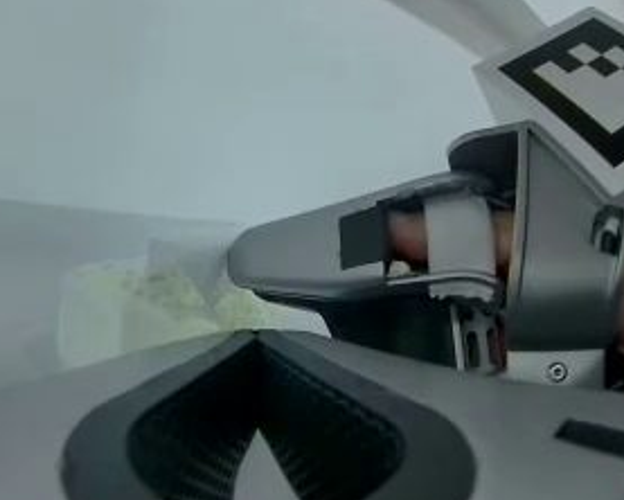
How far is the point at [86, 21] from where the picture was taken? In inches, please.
around 14.6 inches
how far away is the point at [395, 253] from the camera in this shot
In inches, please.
around 4.6 inches
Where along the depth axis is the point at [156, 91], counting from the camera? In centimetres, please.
around 47.9 centimetres
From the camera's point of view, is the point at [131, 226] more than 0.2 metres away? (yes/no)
yes
